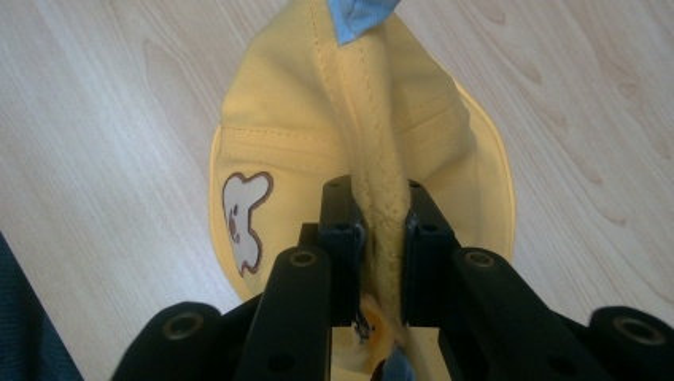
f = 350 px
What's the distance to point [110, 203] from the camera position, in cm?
21.2cm
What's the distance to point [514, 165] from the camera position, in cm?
24.1cm
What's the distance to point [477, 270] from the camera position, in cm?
6.8cm
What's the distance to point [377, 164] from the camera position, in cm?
8.8cm
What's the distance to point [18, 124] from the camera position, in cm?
21.0cm
